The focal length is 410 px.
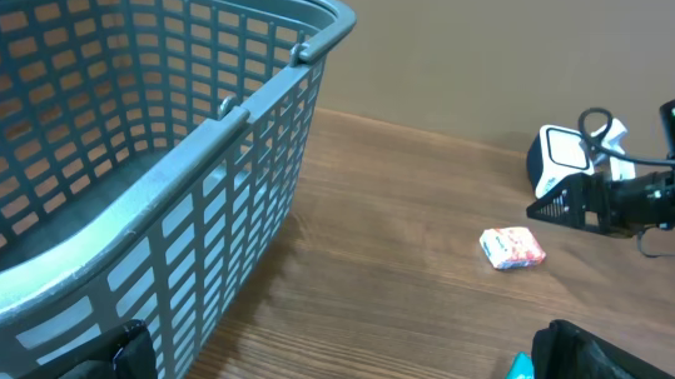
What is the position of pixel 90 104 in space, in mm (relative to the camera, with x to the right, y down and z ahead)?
(-279, -96, 469)

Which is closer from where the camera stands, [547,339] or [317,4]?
[547,339]

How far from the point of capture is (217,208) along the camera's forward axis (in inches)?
10.83

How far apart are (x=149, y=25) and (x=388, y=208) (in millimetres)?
390

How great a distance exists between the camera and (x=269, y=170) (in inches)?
13.50

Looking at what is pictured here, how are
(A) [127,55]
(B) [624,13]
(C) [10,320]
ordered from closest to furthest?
(C) [10,320], (A) [127,55], (B) [624,13]

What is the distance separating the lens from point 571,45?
0.667 meters

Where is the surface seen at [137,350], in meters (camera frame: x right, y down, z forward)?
(-0.044, 0.035, 0.089)

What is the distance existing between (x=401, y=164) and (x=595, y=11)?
15.34 inches

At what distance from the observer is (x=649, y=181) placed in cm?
42.6

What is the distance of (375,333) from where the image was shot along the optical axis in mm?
443

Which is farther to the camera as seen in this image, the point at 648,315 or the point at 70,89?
the point at 648,315

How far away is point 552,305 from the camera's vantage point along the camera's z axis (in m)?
0.507

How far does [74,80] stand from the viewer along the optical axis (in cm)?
45.2

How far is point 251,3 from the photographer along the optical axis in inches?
17.17

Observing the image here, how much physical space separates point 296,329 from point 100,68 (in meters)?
0.367

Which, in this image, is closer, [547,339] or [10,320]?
[547,339]

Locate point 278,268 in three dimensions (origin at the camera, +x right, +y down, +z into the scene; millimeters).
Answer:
(-70, 95, 493)

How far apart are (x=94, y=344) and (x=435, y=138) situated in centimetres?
75.9

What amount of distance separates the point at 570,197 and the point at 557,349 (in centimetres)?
44.3

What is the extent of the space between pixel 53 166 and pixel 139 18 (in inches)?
7.66

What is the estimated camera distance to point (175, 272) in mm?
241

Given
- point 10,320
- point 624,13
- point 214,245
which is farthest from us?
point 624,13
